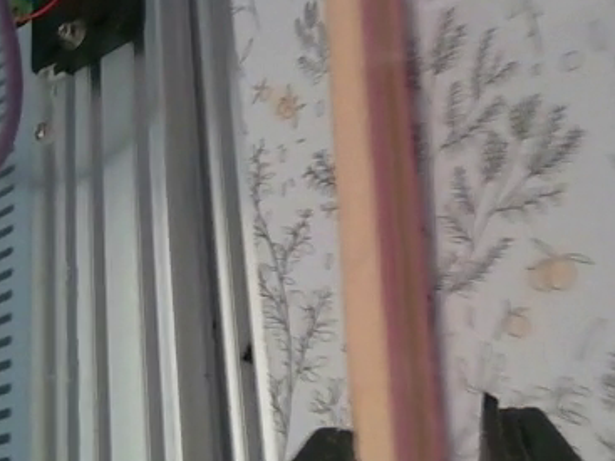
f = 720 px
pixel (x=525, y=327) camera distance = 8.4 in
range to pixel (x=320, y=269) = 10.5 in
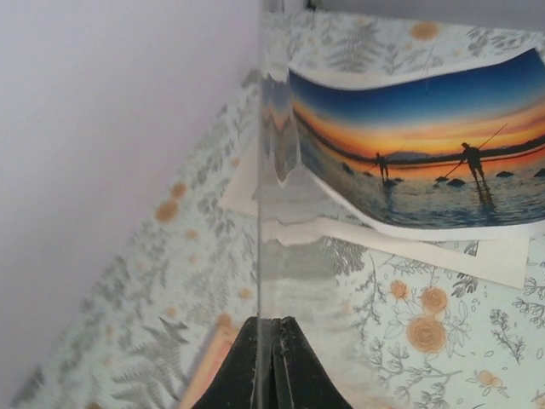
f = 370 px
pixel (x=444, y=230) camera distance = 18.1 in
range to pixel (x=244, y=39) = 26.2 in
